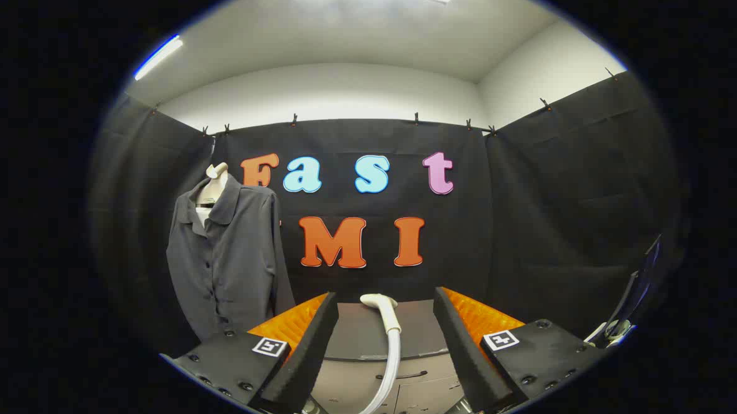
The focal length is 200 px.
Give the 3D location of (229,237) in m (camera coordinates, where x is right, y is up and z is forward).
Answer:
(-0.379, -0.094, 0.443)

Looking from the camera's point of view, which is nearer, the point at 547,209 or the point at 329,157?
the point at 547,209

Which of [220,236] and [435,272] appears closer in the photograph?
[220,236]

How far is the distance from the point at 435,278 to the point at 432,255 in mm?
178

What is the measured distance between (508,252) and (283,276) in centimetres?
120.8

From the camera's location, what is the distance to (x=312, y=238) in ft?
3.72

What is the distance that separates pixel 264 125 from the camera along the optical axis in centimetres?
117.3

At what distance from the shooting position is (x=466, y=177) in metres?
1.18

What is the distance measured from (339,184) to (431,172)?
0.56m

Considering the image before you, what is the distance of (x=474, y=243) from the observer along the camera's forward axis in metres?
1.14

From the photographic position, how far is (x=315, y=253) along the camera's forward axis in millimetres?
1132

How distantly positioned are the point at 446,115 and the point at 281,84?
151.9 centimetres

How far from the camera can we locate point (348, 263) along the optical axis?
3.719ft

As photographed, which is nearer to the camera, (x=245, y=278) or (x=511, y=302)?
(x=245, y=278)

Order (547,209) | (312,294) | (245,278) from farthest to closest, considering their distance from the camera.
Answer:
(312,294), (547,209), (245,278)

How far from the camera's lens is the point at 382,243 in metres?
1.15

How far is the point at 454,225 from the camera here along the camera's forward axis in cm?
115.5

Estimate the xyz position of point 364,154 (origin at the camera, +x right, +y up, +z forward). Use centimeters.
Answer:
(-3.0, 36.5, 118.7)

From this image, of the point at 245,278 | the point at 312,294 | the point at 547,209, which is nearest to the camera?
the point at 245,278

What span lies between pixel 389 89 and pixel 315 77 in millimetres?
690

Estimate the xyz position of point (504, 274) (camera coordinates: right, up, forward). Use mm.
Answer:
(848, -495, 984)

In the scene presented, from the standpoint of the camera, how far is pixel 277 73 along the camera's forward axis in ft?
4.52

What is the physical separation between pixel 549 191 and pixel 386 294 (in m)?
1.17
